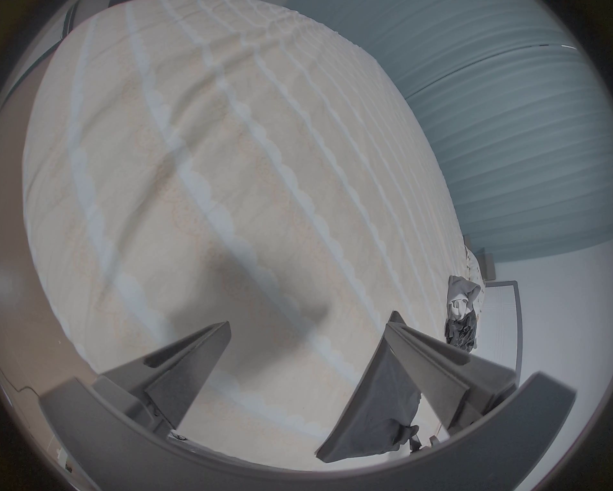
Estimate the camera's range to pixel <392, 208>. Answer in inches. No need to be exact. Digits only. 10
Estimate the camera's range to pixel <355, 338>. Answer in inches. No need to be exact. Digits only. 7
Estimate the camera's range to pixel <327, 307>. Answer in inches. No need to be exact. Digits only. 6
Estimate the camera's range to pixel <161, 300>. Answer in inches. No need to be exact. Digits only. 3
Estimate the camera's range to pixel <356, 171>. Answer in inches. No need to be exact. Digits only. 9
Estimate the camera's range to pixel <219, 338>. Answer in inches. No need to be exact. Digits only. 3
